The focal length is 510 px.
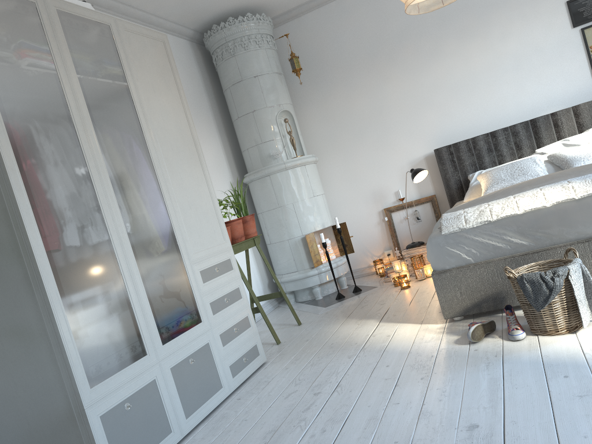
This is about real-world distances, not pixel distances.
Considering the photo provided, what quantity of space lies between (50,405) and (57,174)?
183 centimetres

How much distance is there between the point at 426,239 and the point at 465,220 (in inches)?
88.7

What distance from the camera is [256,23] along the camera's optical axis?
4.78 metres

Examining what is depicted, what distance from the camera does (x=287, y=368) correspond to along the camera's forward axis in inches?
121

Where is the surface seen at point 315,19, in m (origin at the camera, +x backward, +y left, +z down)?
(-5.18, -0.20, -2.14)

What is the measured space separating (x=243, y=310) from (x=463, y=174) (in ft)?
8.64

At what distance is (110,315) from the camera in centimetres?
331

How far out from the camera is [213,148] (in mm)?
4885

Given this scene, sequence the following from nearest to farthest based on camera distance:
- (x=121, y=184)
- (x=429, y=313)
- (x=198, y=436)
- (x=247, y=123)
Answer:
(x=198, y=436)
(x=429, y=313)
(x=121, y=184)
(x=247, y=123)

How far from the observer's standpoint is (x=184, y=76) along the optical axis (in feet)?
15.6

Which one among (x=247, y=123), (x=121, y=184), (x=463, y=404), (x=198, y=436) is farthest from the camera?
(x=247, y=123)

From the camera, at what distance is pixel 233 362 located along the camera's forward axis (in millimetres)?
2984

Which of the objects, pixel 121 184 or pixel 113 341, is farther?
pixel 121 184

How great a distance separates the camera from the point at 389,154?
5122 mm

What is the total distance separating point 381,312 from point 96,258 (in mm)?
1997

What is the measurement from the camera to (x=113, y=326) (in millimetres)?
3120

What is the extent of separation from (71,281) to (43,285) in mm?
1463

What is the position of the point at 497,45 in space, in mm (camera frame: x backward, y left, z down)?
(-4619, -1815, -1676)

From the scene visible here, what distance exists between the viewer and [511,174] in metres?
3.99

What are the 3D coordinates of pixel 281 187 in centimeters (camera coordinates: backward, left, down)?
(-478, 13, -41)

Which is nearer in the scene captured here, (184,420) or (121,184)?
(184,420)

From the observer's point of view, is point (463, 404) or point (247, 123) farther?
point (247, 123)

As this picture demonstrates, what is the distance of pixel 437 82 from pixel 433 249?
2.49 meters
